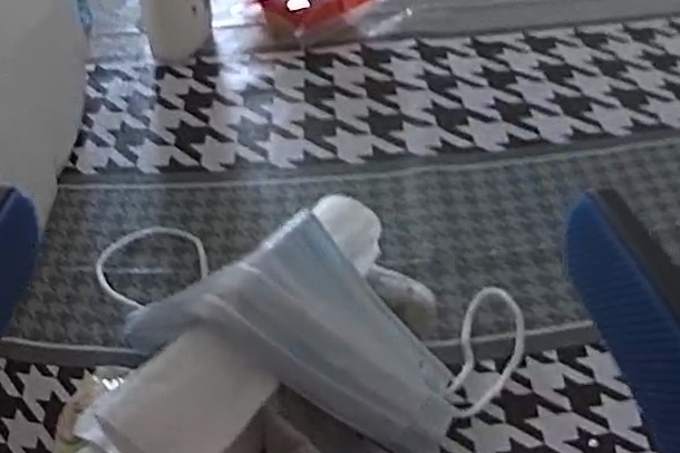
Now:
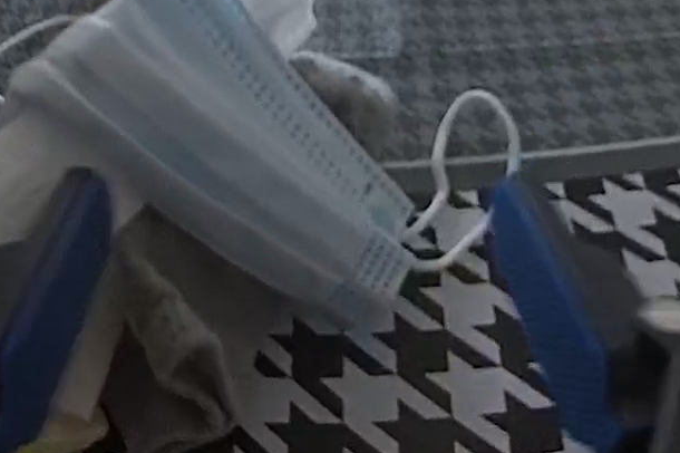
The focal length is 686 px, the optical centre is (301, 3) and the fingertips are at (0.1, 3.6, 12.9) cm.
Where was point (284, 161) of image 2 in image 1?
[373, 352]
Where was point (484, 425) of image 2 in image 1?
out of view
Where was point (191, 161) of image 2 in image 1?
[315, 357]
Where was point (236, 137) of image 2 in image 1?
[345, 340]
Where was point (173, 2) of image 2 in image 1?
[297, 253]
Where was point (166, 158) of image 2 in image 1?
[300, 356]
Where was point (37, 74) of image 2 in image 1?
[209, 304]
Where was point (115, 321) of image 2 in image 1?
out of view
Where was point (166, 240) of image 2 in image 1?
[291, 404]
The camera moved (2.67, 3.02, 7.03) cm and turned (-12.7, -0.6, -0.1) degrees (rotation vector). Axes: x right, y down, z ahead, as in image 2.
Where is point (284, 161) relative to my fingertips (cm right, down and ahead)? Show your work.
Match in image 1: (373, 352)
Lens distortion: too large to triangulate
Estimated depth ≈ 13.2 cm
Right of the camera = (x - centre x) * depth / focal length = (284 - 301) * 13.2 / 686 = -0.3 cm
Down from the camera = (y - centre y) * depth / focal length = (161 - 3) * 13.2 / 686 = 3.0 cm
Offset = (right, down, depth) - fingertips = (-0.3, 3.0, 13.2) - (0.1, 3.6, 12.9) = (-0.4, -0.6, 0.3) cm
Would the fingertips close on that exact spot? yes
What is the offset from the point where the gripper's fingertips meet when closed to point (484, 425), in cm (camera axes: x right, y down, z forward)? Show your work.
Match in image 1: out of view, so can't triangulate
Estimated depth ≈ 12.7 cm
Right of the camera ≈ 4.1 cm
Down from the camera ≈ 9.4 cm
Offset = (right, down, depth) - fingertips = (4.1, 9.4, 12.7) - (0.1, 3.6, 12.9) = (4.0, 5.8, -0.2) cm
Would the fingertips close on that exact spot? no
